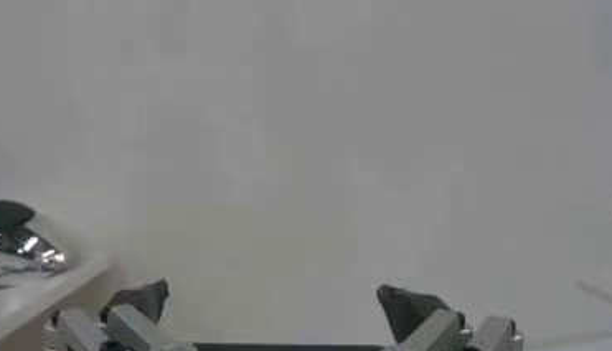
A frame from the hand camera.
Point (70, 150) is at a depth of 69.4 cm.
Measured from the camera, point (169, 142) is 68.7 cm away.
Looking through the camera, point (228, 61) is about 67.5 cm away.
